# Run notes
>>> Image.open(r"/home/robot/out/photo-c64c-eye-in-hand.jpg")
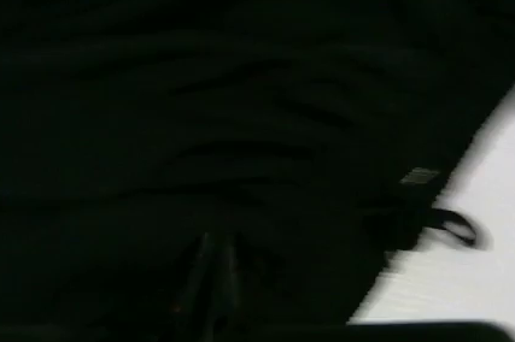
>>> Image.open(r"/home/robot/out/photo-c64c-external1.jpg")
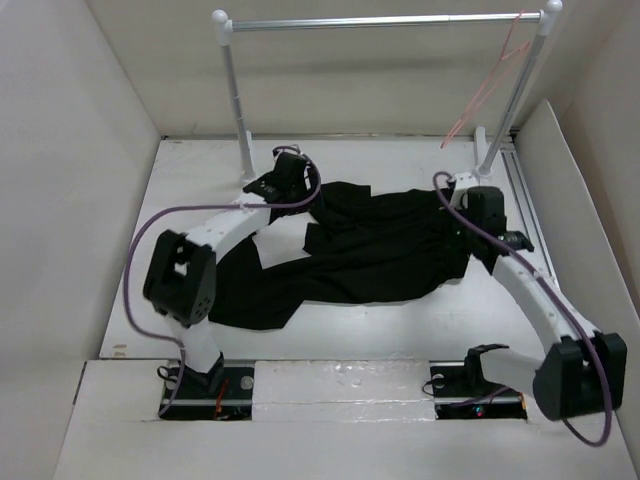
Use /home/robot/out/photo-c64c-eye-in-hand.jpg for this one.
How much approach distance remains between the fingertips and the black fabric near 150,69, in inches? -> 5.2 inches
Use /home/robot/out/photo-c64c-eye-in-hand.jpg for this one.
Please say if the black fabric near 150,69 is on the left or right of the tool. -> left
